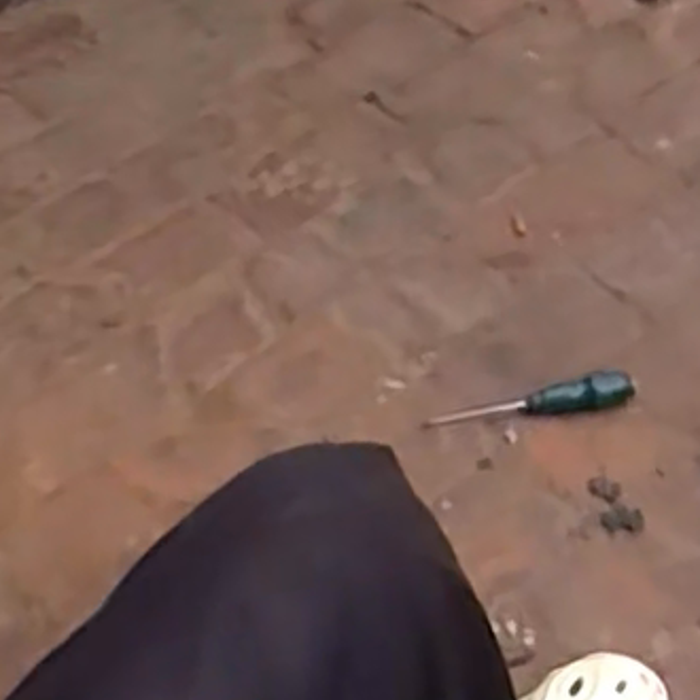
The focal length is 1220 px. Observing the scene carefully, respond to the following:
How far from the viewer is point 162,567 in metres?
0.474

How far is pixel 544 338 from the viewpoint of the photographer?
3.804ft

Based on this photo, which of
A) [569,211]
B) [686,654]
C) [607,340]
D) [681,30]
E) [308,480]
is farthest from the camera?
[681,30]

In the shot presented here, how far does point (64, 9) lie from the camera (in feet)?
5.233

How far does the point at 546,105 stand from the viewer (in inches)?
55.35

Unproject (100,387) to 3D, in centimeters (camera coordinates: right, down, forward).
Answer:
(-24.2, 3.6, 118.5)

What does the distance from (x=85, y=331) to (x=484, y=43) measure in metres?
0.605

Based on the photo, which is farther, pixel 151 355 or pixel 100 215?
pixel 100 215

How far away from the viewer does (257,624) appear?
0.438 metres

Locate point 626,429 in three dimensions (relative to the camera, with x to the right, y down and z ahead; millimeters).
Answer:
(249, 71, 1093)

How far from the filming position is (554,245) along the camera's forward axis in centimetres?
123.5

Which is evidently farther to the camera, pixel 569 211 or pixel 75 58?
pixel 75 58

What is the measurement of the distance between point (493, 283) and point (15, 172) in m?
0.575

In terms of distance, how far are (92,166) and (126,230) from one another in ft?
0.380

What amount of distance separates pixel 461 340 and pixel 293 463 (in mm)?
696

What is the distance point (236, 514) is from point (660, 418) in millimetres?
701

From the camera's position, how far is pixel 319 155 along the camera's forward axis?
1370 mm

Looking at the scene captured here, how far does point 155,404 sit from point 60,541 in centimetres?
16.5

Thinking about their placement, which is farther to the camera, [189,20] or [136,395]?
[189,20]

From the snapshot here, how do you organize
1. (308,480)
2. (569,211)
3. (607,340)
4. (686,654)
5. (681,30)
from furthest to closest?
1. (681,30)
2. (569,211)
3. (607,340)
4. (686,654)
5. (308,480)

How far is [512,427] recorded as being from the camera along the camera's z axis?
110.9 centimetres

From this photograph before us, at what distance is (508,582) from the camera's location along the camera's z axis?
1013 mm

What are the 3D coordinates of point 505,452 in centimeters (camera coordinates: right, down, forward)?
(14.0, 9.2, 109.4)
